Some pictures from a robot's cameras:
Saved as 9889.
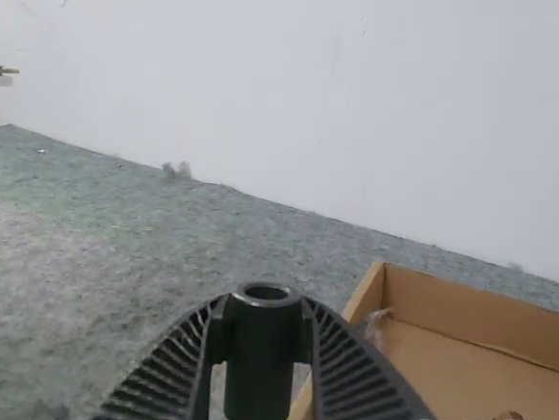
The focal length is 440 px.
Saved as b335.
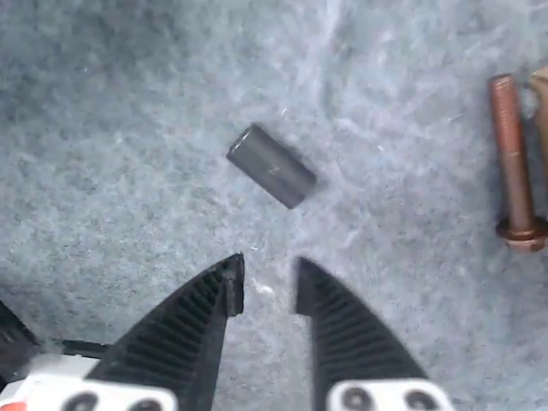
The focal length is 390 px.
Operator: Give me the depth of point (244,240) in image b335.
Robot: It's about 19.4 cm away.
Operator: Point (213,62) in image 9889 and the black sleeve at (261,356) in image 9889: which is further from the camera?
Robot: My answer is point (213,62) in image 9889.
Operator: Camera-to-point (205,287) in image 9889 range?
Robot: Depth: 33.4 cm.
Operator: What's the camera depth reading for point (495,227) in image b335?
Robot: 18.7 cm, roughly.
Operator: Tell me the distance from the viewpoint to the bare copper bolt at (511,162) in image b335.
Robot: Its depth is about 16.0 cm.
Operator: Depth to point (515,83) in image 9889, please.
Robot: Maybe 36.6 cm.
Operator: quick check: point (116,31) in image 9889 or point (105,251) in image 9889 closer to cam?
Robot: Should be point (105,251) in image 9889.
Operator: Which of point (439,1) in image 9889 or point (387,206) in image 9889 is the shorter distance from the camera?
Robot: Point (439,1) in image 9889 is closest.
